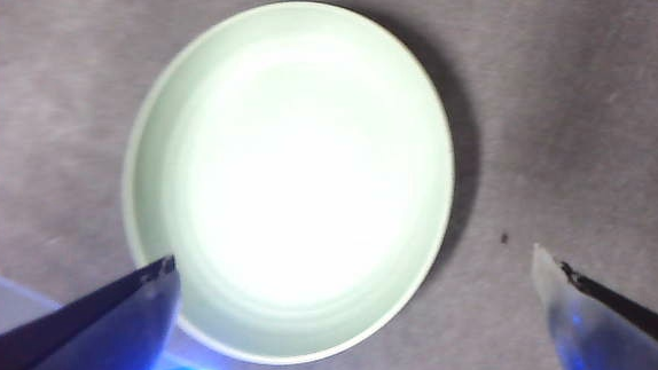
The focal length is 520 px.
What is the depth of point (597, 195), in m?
0.260
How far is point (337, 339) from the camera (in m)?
0.273
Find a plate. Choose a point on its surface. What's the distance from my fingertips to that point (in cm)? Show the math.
Where the fingertips would meet: pixel (361, 269), depth ≈ 13.4 cm
Plate: pixel (158, 115), depth ≈ 31.6 cm
Forward = object depth − fingertip depth = 31.6 − 13.4 = 18.2 cm
Right of the fingertips ≈ -12.4 cm
Down from the fingertips ≈ -6.0 cm
Straight-line distance = √(forward² + right² + down²) = √(18.2² + (-12.4)² + (-6.0)²) = 22.8 cm
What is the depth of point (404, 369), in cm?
28.2
